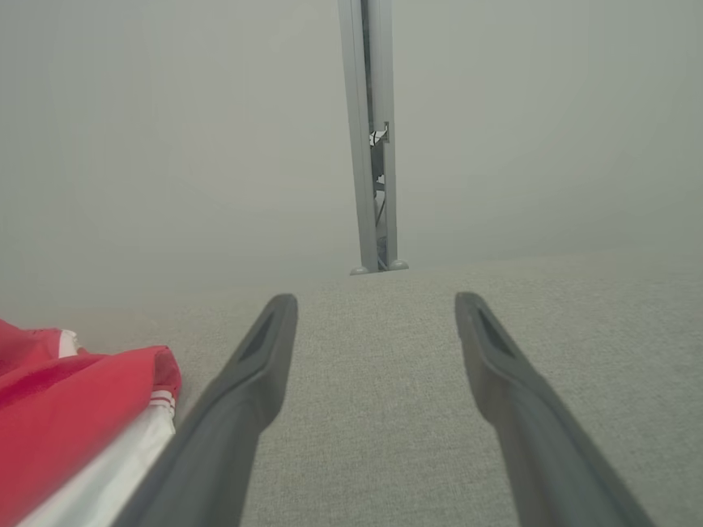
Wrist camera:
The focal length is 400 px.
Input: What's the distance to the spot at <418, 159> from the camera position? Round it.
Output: 70 cm
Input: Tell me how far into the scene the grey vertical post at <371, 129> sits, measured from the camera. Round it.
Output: 68 cm
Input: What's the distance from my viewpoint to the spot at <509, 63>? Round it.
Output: 63 cm
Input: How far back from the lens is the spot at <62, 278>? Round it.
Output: 75 cm
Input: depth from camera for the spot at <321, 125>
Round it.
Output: 66 cm
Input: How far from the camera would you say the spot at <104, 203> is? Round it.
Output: 69 cm
